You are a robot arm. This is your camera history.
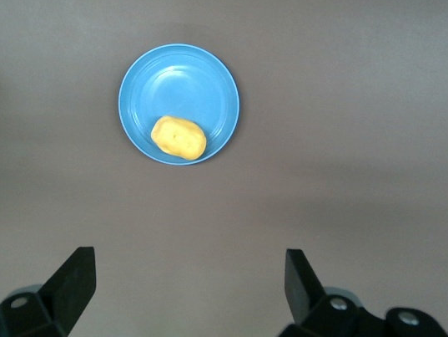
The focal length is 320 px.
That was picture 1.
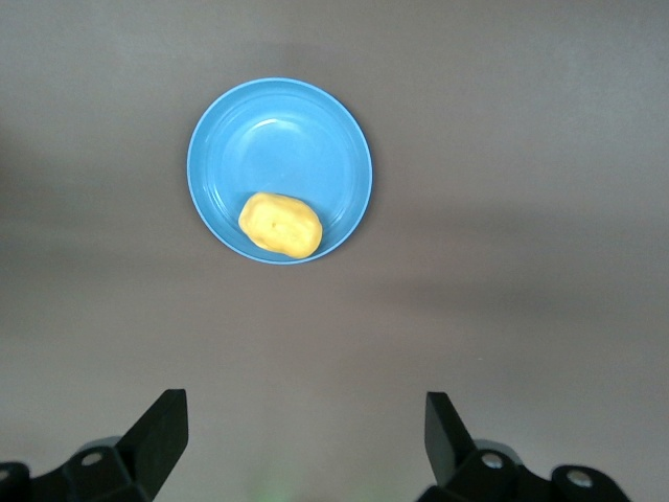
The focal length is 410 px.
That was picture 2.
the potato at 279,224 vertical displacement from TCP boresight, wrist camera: up by 5.9 cm
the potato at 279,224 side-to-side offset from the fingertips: left by 4.6 cm
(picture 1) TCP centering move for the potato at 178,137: left by 4.3 cm and up by 2.0 cm
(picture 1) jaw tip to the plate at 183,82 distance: 41.1 cm
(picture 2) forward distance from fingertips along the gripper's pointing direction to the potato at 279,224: 26.4 cm
